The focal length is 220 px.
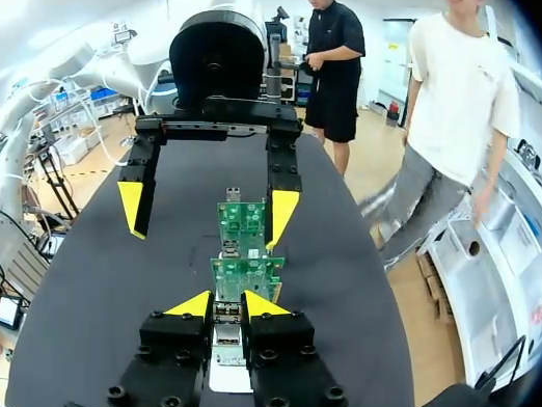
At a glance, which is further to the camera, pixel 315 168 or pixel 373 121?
pixel 373 121

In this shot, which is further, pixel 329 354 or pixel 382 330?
pixel 382 330

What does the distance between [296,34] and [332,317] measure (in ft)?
14.663

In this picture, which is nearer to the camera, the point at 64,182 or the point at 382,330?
the point at 382,330

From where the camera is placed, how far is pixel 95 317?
228mm

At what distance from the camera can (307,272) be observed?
0.340m

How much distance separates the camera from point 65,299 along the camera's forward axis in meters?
0.233

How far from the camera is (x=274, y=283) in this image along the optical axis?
0.197 metres

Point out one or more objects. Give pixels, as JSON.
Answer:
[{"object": "module", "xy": [227, 345]}]

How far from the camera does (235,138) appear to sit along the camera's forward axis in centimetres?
70.4

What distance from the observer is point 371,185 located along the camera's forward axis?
1.913 meters

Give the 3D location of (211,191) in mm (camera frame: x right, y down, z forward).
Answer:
(-135, -28, 486)

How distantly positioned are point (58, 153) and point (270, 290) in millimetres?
3320

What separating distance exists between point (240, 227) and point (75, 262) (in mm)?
361

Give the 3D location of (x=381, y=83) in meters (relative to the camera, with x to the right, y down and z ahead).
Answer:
(2.567, -2.660, 3.928)

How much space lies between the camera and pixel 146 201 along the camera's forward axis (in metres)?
0.140

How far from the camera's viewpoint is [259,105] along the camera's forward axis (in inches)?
6.56

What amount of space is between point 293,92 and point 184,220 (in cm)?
356.3
